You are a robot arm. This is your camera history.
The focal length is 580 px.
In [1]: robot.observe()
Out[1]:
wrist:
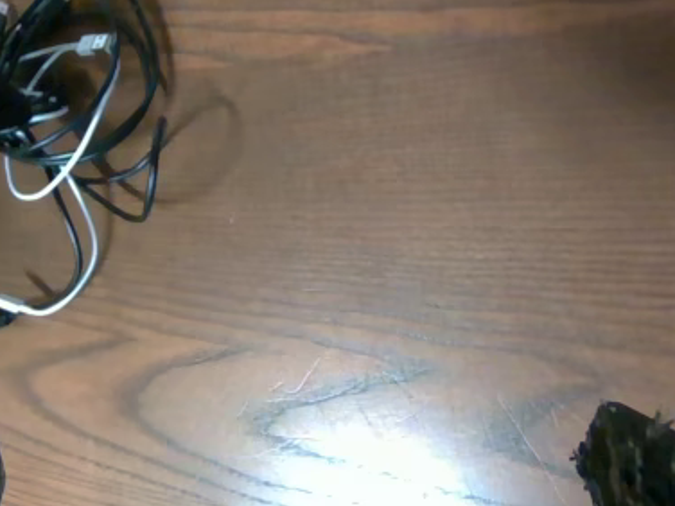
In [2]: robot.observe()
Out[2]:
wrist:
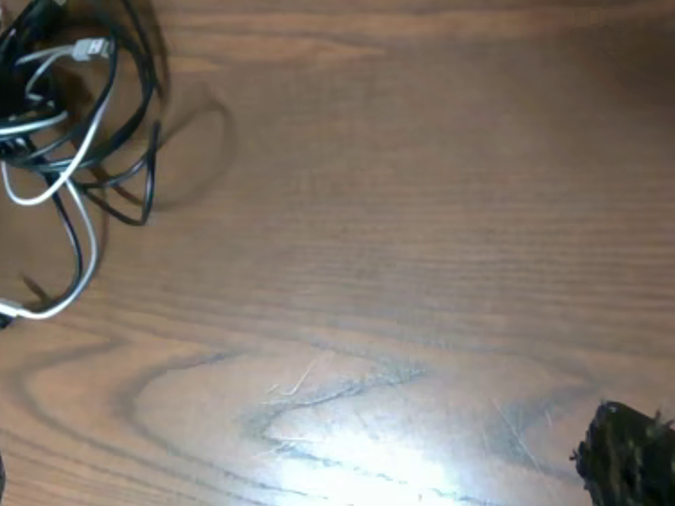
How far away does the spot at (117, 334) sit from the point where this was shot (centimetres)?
37.6 centimetres

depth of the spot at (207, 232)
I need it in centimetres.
36.3 centimetres

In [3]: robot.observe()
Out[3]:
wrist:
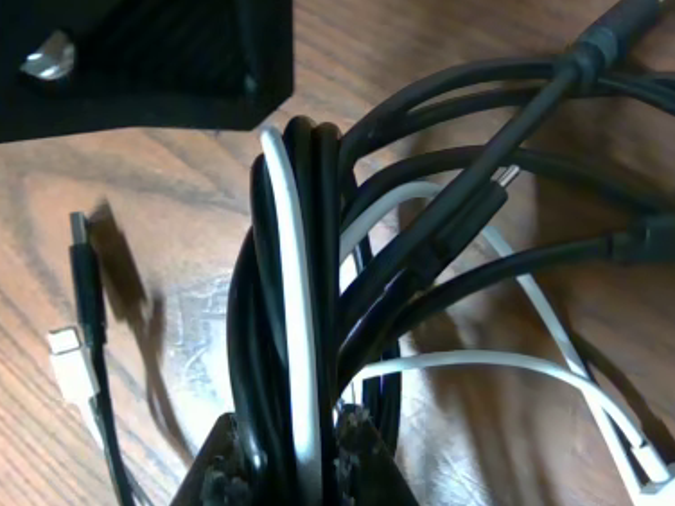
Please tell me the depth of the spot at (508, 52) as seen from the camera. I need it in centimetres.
14.9 centimetres

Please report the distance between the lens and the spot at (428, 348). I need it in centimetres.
15.7 centimetres

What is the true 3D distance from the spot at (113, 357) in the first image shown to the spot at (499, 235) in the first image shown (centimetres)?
25.5 centimetres

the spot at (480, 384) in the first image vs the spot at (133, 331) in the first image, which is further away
The spot at (133, 331) in the first image

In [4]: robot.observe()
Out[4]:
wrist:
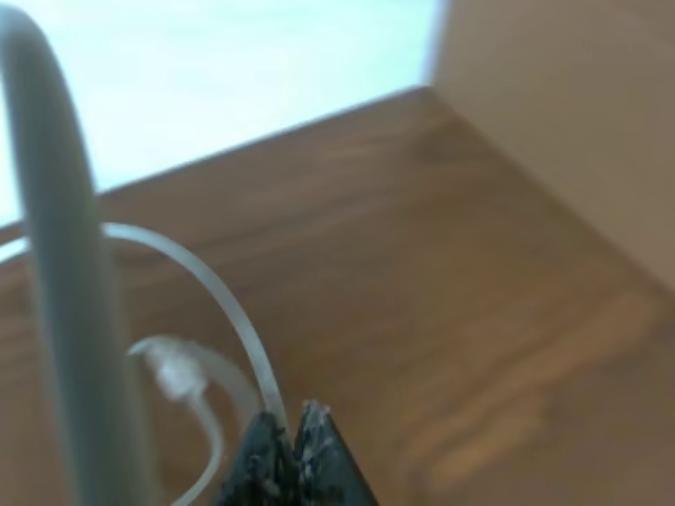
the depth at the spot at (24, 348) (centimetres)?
39.9 centimetres

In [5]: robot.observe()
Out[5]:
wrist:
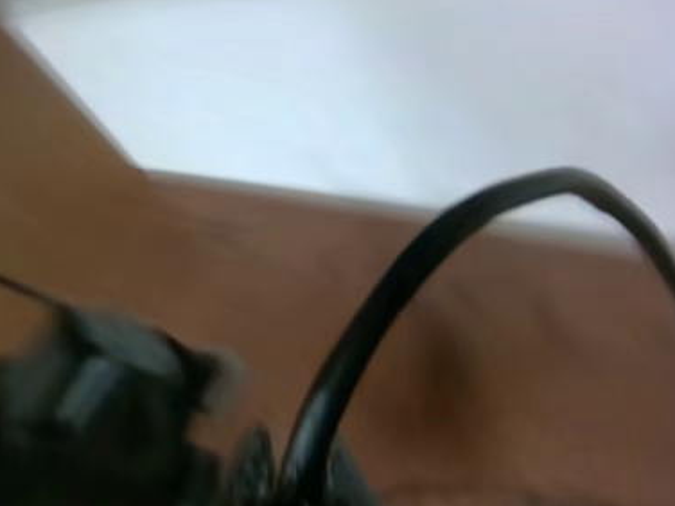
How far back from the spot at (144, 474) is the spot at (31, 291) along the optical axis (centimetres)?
65.4 centimetres

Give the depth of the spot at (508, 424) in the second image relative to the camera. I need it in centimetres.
30.9 centimetres

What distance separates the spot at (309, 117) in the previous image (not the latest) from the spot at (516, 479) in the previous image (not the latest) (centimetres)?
38.3 centimetres

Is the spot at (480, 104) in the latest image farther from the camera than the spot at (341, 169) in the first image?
Yes

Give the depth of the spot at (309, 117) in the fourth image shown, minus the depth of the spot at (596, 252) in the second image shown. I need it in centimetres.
29.3 centimetres

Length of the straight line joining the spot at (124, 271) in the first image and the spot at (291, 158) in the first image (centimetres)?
13.7 centimetres

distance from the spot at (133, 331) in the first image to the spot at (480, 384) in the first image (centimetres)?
21.8 centimetres

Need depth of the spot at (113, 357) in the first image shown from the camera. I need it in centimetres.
37.7 centimetres

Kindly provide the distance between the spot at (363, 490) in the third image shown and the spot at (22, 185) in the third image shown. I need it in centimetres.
19.2 centimetres

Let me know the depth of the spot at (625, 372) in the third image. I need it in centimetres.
14.2 centimetres

